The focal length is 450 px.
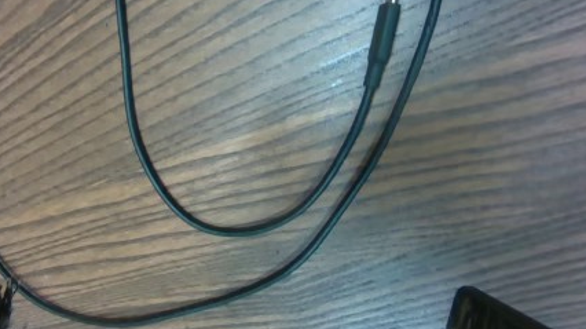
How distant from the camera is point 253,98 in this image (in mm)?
211

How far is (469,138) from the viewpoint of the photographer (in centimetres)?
19.6

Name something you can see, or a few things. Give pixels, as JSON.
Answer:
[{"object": "looped cable", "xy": [266, 229]}]

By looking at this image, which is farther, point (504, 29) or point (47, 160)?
point (47, 160)

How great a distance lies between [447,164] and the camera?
0.200m

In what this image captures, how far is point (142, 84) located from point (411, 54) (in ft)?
0.429

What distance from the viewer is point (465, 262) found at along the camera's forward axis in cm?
20.6

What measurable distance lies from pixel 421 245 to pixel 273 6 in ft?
0.415

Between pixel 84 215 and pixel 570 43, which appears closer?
pixel 570 43

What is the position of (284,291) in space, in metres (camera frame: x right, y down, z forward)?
(-0.005, 0.063, 0.227)

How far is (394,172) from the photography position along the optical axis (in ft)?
0.673

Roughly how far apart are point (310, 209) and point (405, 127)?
5.7cm

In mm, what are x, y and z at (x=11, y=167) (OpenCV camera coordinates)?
(-170, 2, 250)

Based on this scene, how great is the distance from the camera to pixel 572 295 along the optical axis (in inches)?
7.88

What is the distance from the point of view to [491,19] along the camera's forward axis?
0.186m

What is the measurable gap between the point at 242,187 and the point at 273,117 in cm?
3.8

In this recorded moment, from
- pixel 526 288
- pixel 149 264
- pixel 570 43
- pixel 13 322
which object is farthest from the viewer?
pixel 13 322

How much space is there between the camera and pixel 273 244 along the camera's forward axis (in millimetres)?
224
